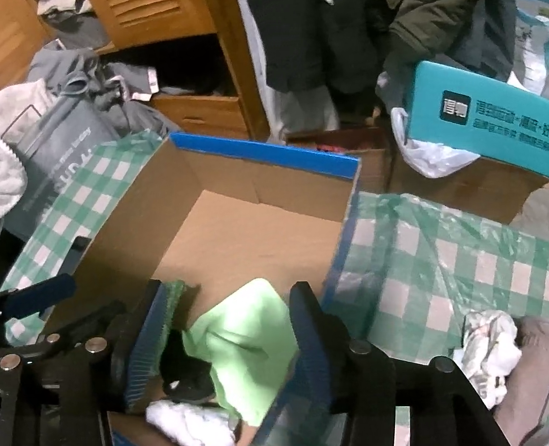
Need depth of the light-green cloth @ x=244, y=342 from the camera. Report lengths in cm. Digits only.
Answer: 29.0
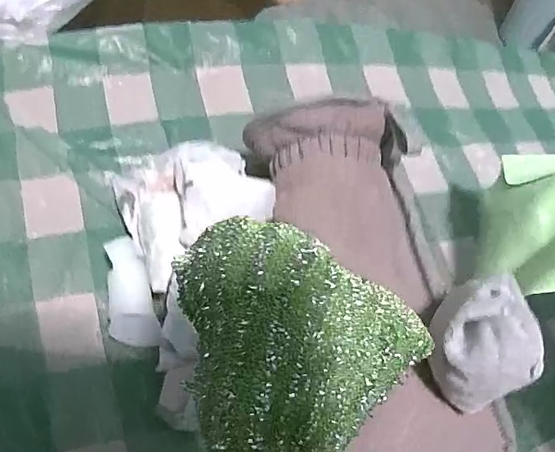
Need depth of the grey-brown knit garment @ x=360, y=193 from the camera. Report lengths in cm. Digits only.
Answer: 23.5
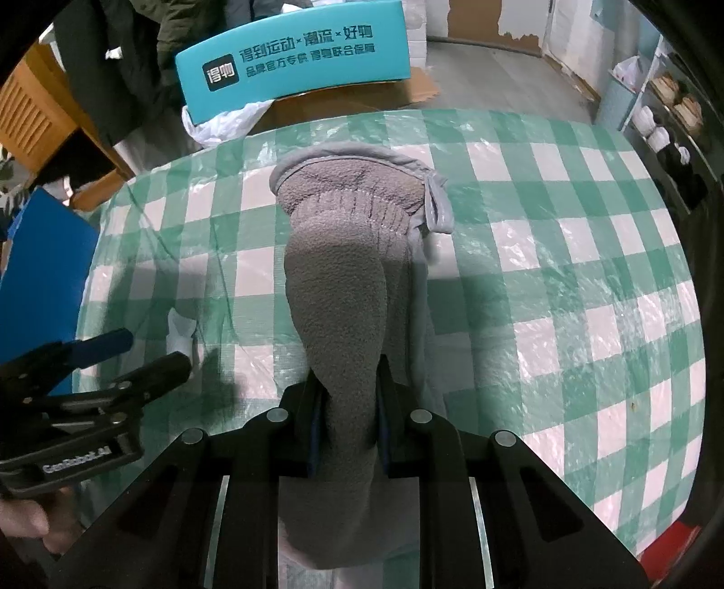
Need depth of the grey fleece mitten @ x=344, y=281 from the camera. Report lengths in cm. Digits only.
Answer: 9.5
